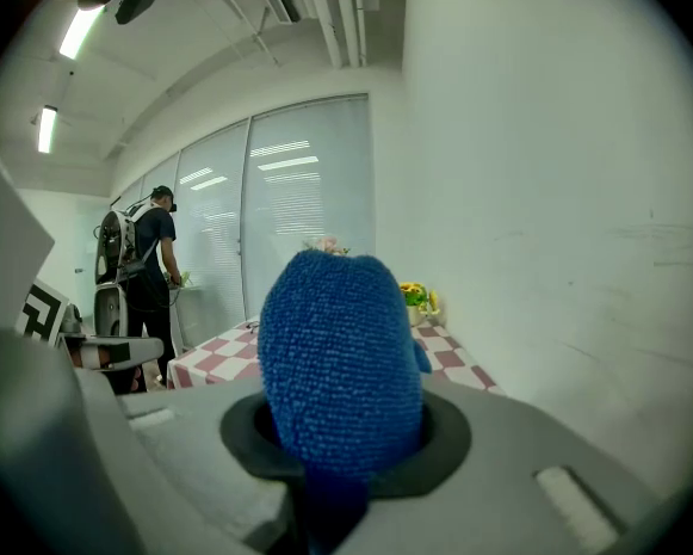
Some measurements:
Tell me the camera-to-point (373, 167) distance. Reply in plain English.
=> Somewhere near 1.122m.
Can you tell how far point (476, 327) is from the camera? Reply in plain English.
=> It's roughly 0.401m from the lens.
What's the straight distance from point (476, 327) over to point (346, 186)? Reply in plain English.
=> Looks like 1.164m.
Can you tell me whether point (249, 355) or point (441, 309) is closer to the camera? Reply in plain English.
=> Point (249, 355) is closer to the camera.
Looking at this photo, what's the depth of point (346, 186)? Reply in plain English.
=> Depth: 1.195m.
